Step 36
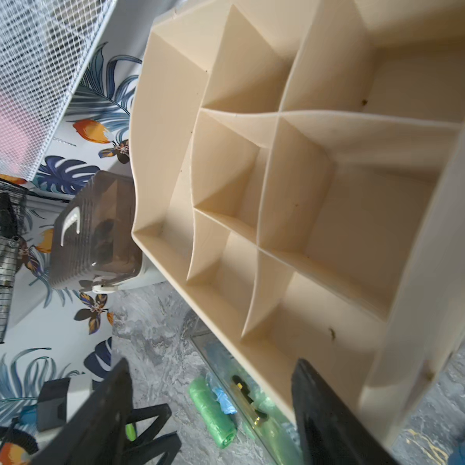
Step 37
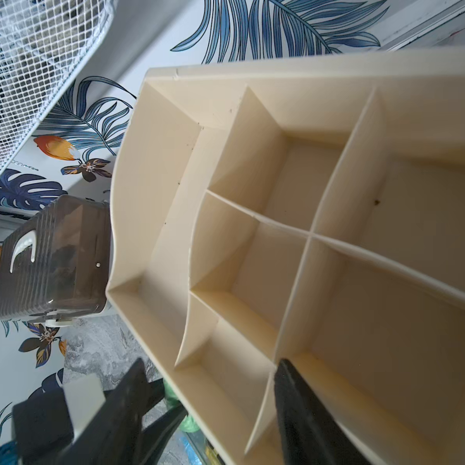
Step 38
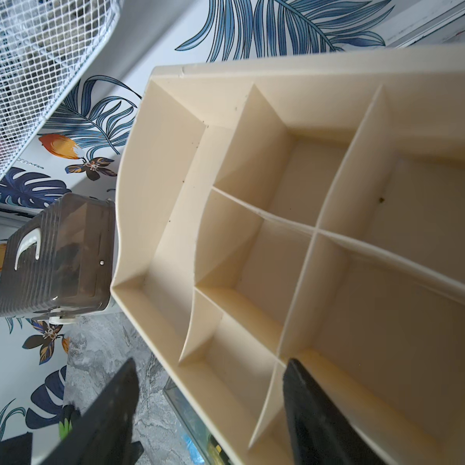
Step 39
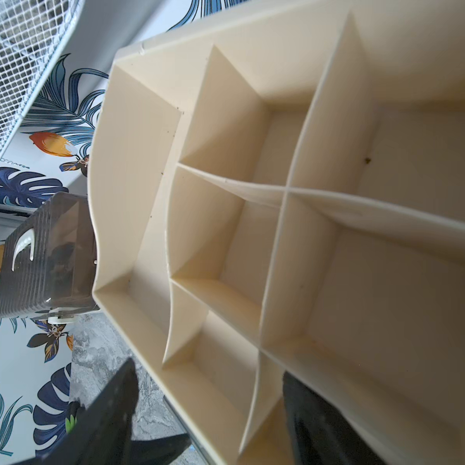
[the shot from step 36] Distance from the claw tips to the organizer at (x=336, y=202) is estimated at 90 mm.
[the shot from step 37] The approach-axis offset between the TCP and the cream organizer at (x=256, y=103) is 72 mm.
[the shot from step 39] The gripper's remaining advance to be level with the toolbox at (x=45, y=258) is 283 mm.
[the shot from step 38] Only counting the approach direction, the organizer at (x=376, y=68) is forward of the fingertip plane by 30 mm.
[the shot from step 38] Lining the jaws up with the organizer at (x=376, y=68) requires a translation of 50 mm to the right and 93 mm up.
